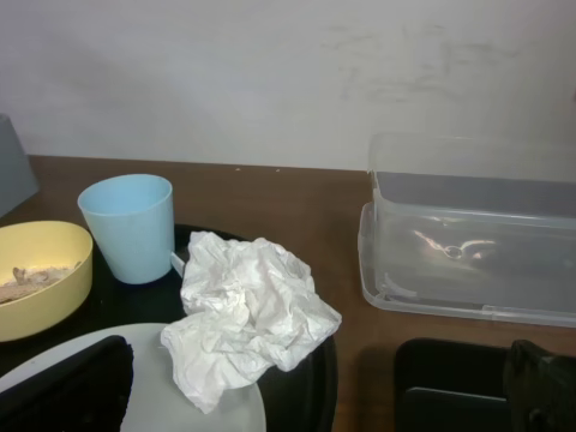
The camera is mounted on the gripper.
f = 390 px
Give me the in-plane correction for aiming the gripper at the round black tray at (299,391).
Left 1.2cm, then down 14.9cm

Does the TCP fall short of the napkin at (259,322) after 30cm along its heading?
Nope

Tool tip moves 38cm along its heading. Still short of the yellow bowl at (51,244) afterwards?
Nope

gripper pushed 50cm where it points... still short of the light-blue cup at (125,203)?
Nope

